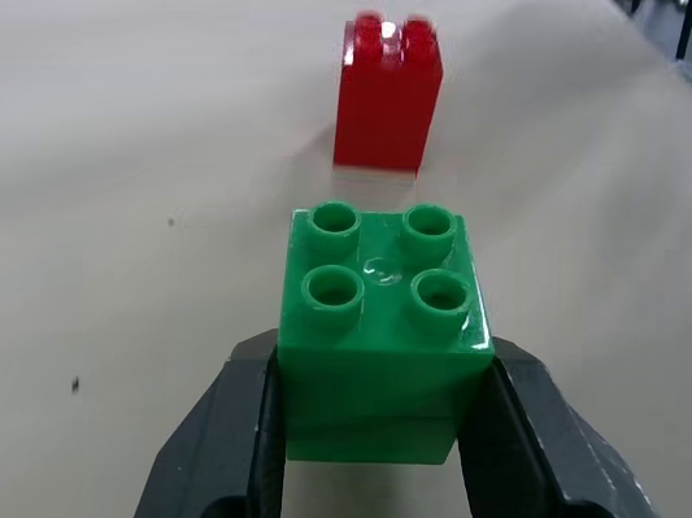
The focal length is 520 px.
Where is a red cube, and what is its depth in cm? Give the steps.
Pixel: (391, 64)
Edges: (383, 167), (396, 25)
Size in the image = sqrt((396 - 383)^2 + (167 - 25)^2) = 143 px
Actual size: about 4.7 cm
Depth = focal length * actual size / size in the image = 520 * 4.7 / 143 = 17.1 cm
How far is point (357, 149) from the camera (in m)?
0.18
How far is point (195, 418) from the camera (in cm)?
6.9
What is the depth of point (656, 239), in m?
0.17
